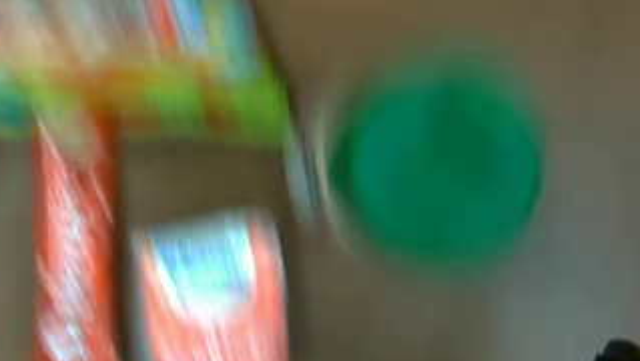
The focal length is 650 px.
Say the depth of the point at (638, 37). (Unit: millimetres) It's about 312mm away.
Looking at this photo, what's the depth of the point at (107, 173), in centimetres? Its depth is about 24.4cm.
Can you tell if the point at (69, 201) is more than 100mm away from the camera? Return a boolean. true
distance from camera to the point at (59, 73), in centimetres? Maybe 24.0cm.
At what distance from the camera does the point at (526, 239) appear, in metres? 0.299m, roughly.
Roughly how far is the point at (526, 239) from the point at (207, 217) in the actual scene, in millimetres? Best guess: 142mm.
